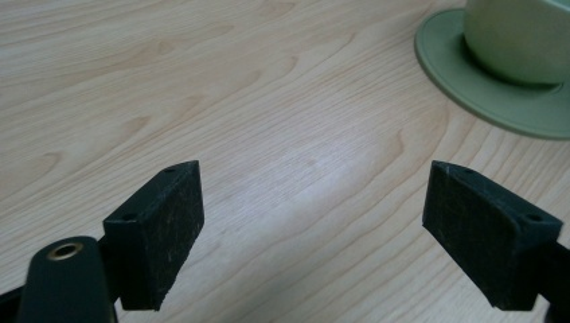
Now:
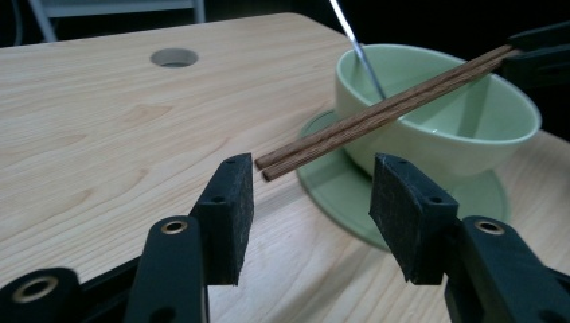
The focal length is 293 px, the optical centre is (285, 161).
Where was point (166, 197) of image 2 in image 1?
[320, 79]
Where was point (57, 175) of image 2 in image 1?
[227, 58]
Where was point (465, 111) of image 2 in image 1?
out of view
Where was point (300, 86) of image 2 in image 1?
out of view
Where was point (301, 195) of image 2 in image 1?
[429, 84]
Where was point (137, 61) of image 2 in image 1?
out of view
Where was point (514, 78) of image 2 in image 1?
out of view
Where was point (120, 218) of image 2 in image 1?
[291, 93]
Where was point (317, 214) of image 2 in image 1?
[445, 99]
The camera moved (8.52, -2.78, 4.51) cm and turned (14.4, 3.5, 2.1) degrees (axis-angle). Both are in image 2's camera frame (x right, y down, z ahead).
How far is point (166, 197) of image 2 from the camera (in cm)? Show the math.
In image 1: (320, 79)
Lens distortion: small
Corrected for the turn = (320, 79) rotated by (-14.4, -3.5, -2.1) degrees = (299, 154)
Shift in x = 299 - 166 = 133 px
Pixels from centre = 299 - 285 = 14 px
Depth = (focal length · move right - pixels from centre · move ahead) / shift = (293 · 8.52 - 14 · 4.51) / 133 = (2496.36 - 63.14) / 133 = 2433.22 / 133 = 18.3 cm
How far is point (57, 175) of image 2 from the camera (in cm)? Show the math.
In image 1: (227, 58)
Lens distortion: small
Corrected for the turn = (227, 58) rotated by (-14.4, -3.5, -2.1) degrees = (209, 137)
Shift in x = 209 - 57 = 152 px
Pixels from centre = 209 - 285 = -76 px
Depth = (focal length · move right - pixels from centre · move ahead) / shift = (293 · 8.52 - (-76) · 4.51) / 152 = (2496.36 - (-342.76)) / 152 = 2839.12 / 152 = 18.7 cm
